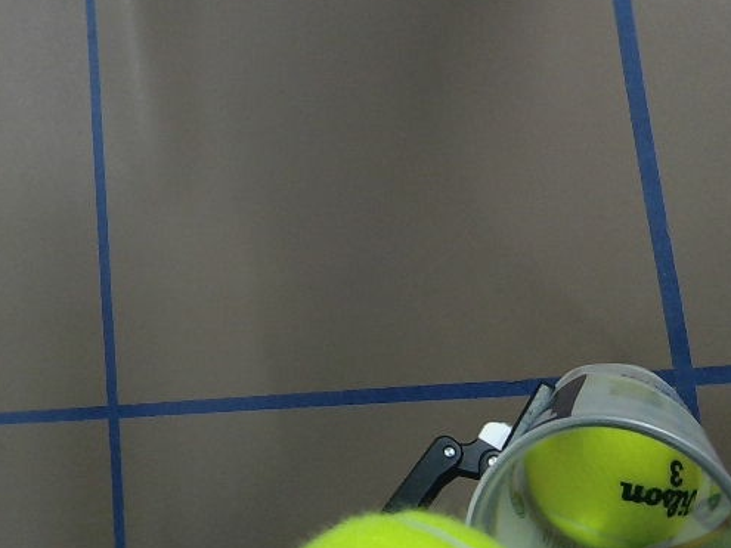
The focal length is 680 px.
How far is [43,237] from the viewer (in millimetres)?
553

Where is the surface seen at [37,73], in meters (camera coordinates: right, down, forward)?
(-0.277, -0.170, 0.564)

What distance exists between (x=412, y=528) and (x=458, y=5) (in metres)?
0.39

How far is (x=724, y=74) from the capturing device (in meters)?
0.39

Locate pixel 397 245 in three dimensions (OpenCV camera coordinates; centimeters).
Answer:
(2.2, -1.9, 45.3)

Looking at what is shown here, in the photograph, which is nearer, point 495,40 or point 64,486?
point 495,40

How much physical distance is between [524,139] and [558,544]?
24.6 centimetres

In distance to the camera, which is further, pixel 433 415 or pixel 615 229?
pixel 433 415

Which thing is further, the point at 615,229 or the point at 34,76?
the point at 34,76

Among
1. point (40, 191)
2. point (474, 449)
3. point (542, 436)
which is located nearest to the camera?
point (542, 436)

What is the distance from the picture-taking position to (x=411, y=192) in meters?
0.45

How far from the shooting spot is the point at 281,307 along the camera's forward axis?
0.48 m

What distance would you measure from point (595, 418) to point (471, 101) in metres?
0.28

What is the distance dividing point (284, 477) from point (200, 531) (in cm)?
8.0

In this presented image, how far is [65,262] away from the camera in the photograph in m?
0.54

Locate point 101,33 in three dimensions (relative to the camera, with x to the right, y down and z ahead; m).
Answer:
(-0.215, -0.196, 0.543)

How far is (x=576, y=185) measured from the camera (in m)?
0.42

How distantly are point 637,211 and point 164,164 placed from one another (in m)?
0.34

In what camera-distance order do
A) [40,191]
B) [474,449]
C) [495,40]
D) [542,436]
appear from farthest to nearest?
[40,191]
[495,40]
[474,449]
[542,436]

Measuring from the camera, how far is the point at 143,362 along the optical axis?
515 millimetres

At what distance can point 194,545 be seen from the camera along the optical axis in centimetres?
49.3

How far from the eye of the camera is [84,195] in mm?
541
